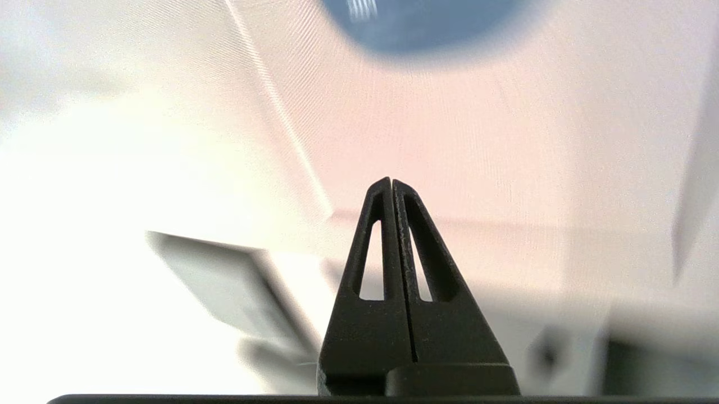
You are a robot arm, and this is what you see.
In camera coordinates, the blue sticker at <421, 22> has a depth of 15.7 centimetres.
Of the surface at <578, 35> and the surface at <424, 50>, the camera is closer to the surface at <578, 35>.
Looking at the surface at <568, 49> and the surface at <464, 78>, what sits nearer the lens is the surface at <568, 49>.
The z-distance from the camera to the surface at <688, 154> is 14.0 centimetres.
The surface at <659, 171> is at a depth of 14.9 centimetres.
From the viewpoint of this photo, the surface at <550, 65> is 14.4 centimetres away.
